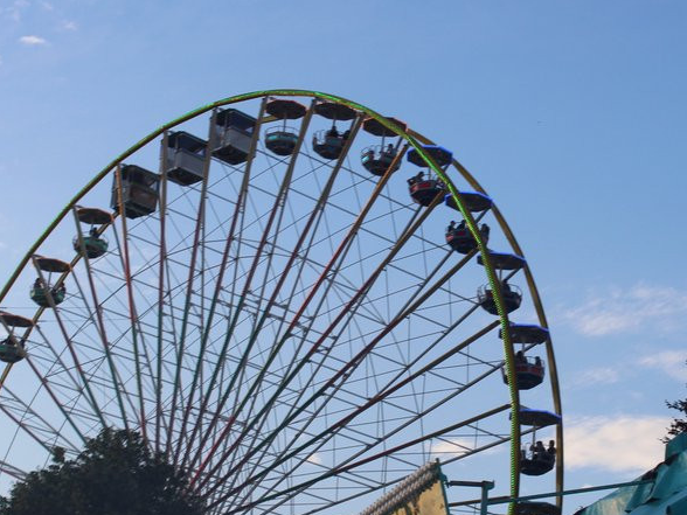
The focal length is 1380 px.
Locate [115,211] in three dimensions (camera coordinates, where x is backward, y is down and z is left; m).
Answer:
(-35.53, -1.16, 5.81)

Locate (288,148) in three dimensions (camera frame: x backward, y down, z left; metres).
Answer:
(-33.15, -2.59, 1.32)

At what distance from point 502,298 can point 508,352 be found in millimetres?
1448

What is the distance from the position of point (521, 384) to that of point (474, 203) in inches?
173

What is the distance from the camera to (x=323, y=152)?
108ft

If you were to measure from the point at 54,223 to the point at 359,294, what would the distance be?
31.4ft

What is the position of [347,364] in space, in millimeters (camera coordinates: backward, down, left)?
(-31198, 2425, -94)

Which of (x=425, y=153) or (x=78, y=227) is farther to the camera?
(x=78, y=227)

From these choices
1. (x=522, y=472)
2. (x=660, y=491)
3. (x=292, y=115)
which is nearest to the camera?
(x=660, y=491)

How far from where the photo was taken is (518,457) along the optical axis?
2704 cm

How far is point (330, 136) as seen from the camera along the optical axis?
3296cm

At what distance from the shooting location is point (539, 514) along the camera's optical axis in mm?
29007

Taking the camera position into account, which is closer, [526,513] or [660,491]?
[660,491]

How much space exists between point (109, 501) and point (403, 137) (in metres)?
14.1

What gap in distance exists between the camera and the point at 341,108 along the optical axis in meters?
32.9

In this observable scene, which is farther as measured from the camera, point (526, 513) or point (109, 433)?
point (109, 433)

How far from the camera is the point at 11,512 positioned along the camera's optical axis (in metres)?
40.4

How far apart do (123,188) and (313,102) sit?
547cm

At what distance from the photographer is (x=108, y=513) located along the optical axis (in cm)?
3785

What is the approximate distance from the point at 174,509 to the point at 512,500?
870 inches

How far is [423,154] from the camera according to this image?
30.2m

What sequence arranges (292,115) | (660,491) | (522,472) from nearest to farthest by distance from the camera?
(660,491), (522,472), (292,115)

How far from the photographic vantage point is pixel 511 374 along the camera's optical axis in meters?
27.5
